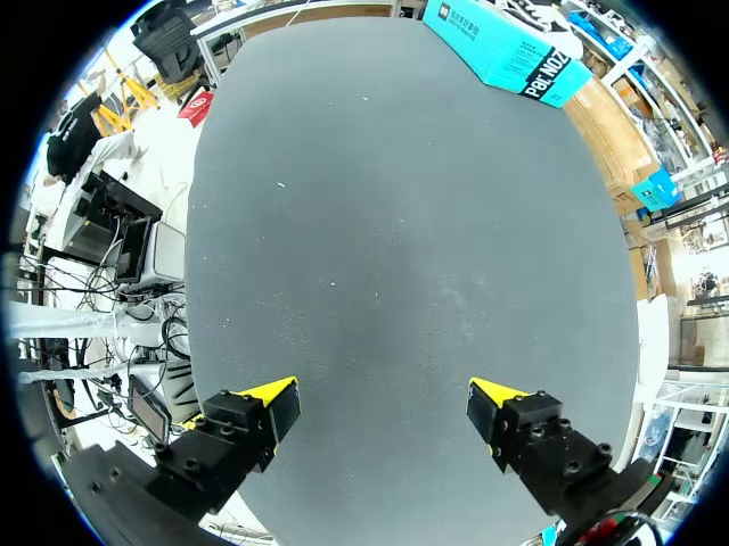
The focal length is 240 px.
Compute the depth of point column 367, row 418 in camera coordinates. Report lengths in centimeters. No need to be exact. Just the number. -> 19
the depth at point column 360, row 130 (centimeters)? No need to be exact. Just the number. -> 22
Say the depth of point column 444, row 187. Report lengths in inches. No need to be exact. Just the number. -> 9
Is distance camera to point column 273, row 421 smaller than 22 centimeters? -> Yes
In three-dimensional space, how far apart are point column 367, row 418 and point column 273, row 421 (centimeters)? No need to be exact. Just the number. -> 12
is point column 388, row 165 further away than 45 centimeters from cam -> No
